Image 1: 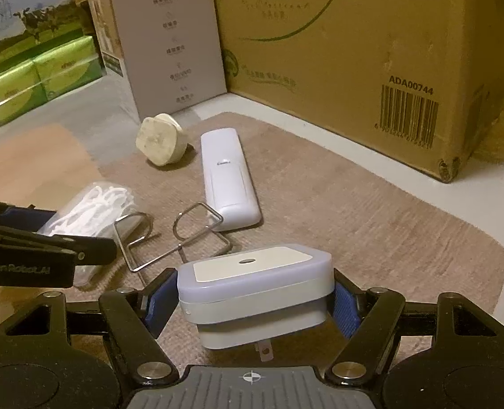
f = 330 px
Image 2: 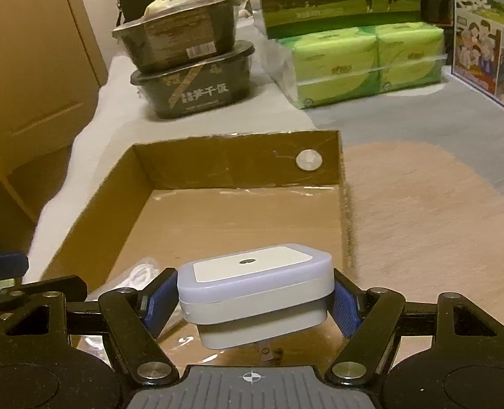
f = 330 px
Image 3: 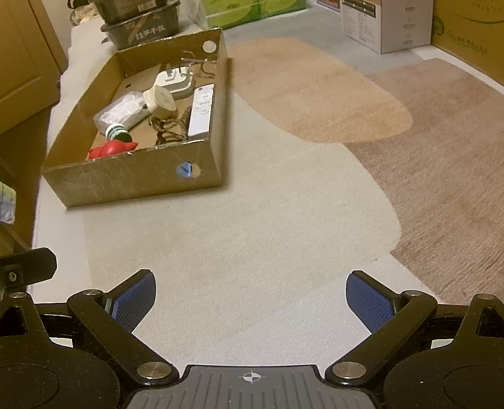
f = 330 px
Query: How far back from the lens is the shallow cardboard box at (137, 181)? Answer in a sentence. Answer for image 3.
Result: The estimated depth of the shallow cardboard box at (137, 181) from the camera is 35.0 centimeters.
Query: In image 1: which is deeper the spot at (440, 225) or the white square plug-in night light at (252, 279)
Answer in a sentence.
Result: Comparing the spot at (440, 225) with the white square plug-in night light at (252, 279), the object at greater depth is the spot at (440, 225).
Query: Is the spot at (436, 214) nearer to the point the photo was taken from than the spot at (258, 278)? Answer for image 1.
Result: no
